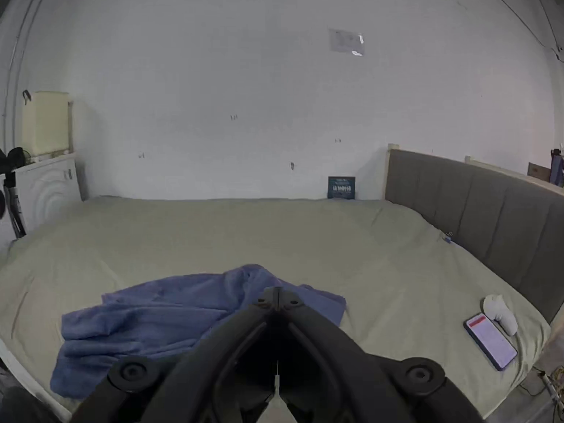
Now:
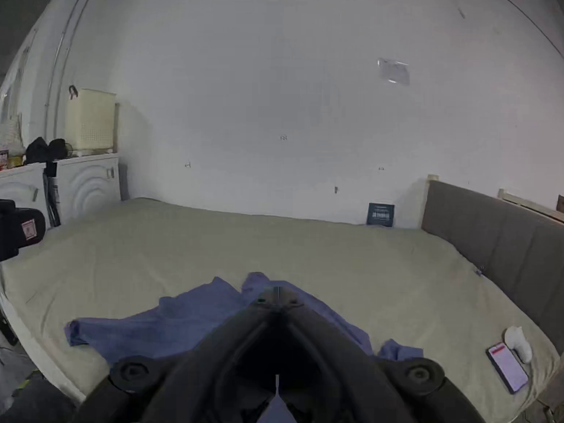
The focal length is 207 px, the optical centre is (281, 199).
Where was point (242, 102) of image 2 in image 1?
[190, 86]
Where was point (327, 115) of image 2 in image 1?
[278, 91]
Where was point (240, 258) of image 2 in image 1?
[191, 244]
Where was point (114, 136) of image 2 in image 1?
[69, 136]
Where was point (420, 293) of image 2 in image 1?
[382, 264]
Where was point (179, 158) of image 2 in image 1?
[132, 150]
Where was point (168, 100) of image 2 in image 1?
[118, 93]
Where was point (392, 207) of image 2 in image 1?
[353, 179]
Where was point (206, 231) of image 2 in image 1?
[160, 221]
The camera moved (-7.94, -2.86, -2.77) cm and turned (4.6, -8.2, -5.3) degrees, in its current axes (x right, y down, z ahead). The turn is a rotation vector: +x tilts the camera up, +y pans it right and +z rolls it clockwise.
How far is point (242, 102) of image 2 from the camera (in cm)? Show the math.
Match in image 1: (190, 86)
Lens distortion: too large to triangulate
Depth ≈ 116.2 cm
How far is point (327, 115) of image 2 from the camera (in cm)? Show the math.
Match in image 1: (278, 91)
Lens distortion: too large to triangulate
Depth ≈ 112.1 cm
